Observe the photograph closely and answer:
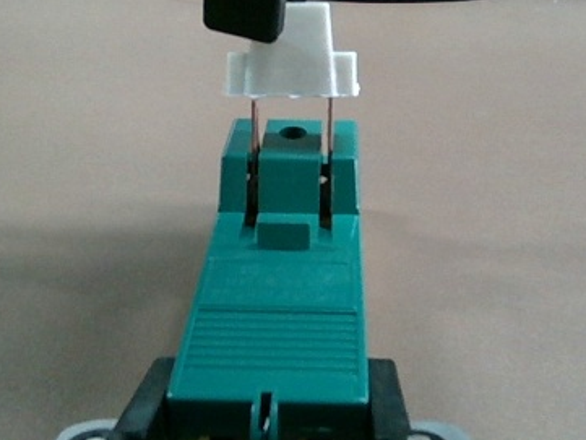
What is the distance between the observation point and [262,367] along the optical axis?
14.0cm

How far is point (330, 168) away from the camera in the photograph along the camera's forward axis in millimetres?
183

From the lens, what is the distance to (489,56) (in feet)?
1.298

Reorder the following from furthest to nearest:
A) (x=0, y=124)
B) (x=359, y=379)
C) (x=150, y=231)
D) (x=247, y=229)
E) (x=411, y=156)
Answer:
(x=0, y=124) → (x=411, y=156) → (x=150, y=231) → (x=247, y=229) → (x=359, y=379)

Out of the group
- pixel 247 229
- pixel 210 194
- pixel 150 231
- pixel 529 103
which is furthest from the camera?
pixel 529 103

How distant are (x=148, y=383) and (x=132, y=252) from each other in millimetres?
84

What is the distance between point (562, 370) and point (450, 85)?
0.216m

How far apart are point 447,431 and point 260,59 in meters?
0.111

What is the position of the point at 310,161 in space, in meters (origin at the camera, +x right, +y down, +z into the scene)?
(0.005, -0.017, 0.183)

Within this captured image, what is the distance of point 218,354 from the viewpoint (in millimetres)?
143

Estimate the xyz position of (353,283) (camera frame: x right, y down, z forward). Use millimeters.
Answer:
(16, 16, 162)

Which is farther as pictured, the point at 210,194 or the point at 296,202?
the point at 210,194

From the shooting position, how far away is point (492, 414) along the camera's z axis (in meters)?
0.164

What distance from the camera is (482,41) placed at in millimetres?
421

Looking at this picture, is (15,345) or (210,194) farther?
(210,194)

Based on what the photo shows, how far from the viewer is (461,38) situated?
0.428m

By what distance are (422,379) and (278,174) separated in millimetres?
70

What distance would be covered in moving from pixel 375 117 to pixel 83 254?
0.528 feet

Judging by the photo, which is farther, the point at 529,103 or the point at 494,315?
the point at 529,103

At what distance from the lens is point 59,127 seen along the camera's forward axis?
1.006 ft

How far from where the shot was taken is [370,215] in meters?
0.243

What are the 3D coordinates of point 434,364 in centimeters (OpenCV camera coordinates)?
(4.0, 4.1, 17.9)

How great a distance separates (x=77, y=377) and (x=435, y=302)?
0.108 meters
